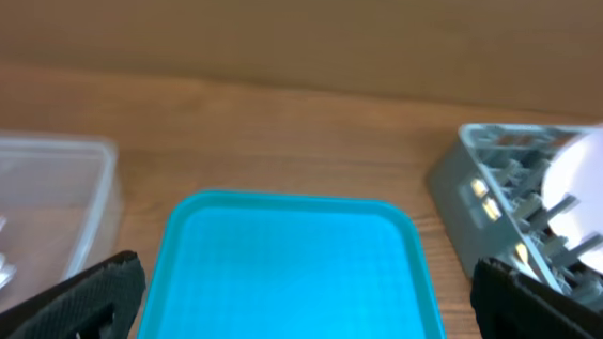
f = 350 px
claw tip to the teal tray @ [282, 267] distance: 0.317 m
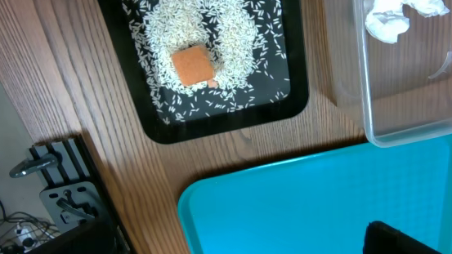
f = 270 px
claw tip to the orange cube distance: 0.222 m
